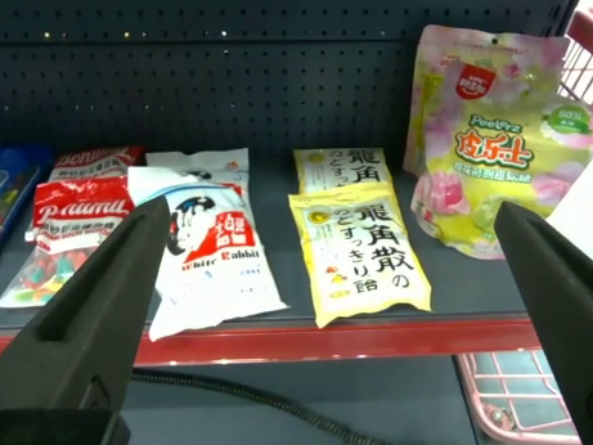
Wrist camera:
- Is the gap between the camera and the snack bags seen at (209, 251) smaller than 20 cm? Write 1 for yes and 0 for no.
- 0
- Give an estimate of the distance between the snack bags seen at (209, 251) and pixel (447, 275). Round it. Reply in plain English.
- Estimated: 25 cm.
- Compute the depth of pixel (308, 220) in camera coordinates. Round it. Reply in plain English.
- About 48 cm.
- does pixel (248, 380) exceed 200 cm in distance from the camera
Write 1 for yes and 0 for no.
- 0
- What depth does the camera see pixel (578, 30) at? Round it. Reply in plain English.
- 46 cm or so.
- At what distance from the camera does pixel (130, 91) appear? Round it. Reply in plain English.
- The camera is 53 cm from pixel (130, 91).
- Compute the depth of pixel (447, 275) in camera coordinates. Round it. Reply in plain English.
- About 46 cm.
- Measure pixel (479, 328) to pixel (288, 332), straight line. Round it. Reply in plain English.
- ~19 cm
